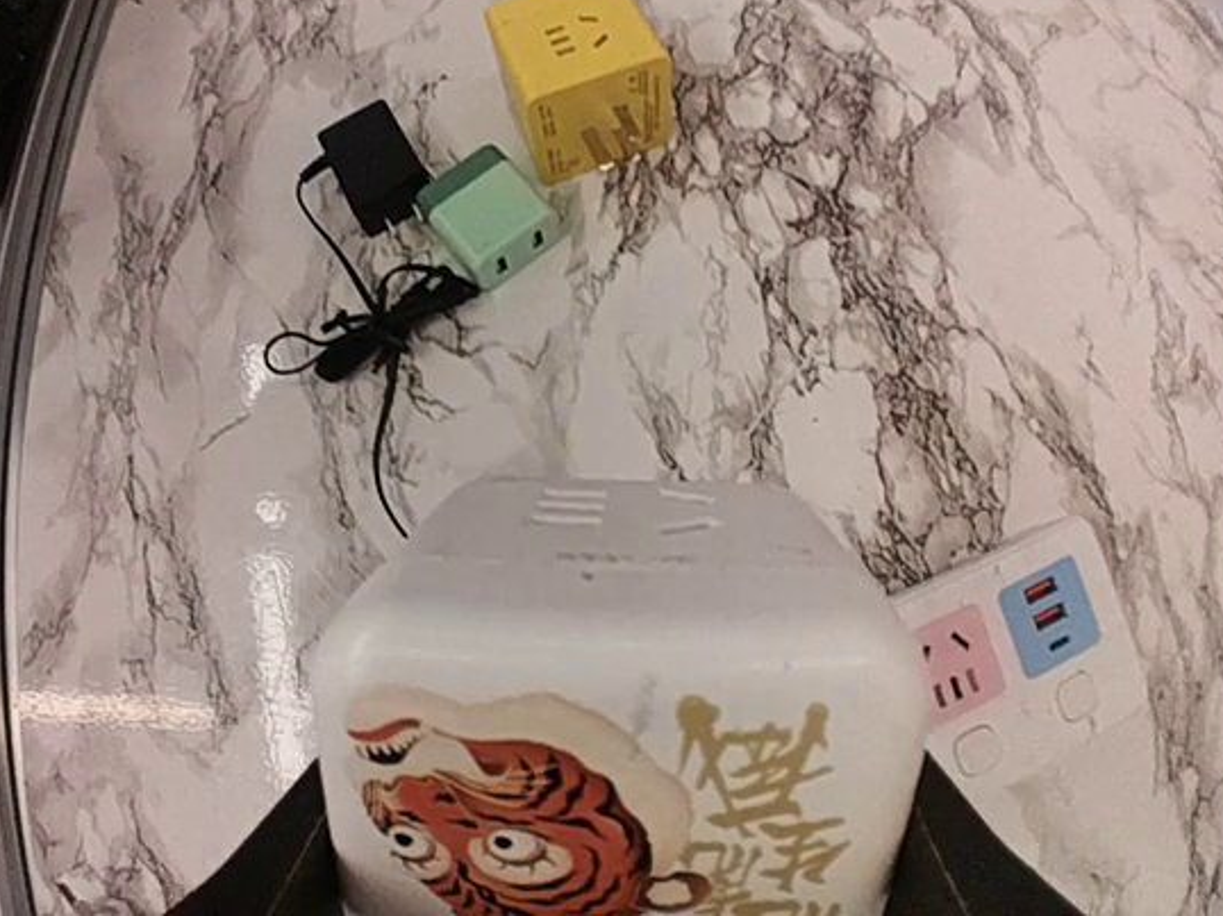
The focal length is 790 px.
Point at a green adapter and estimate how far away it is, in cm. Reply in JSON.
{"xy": [483, 210], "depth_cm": 30.1}
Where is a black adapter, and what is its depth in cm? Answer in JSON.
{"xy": [371, 160], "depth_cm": 31.7}
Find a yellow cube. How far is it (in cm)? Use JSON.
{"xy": [585, 62], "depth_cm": 28.2}
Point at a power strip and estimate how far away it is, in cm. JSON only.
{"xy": [1028, 653], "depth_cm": 22.4}
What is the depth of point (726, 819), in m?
0.06
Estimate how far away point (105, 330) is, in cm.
32.9
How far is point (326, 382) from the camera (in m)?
0.31
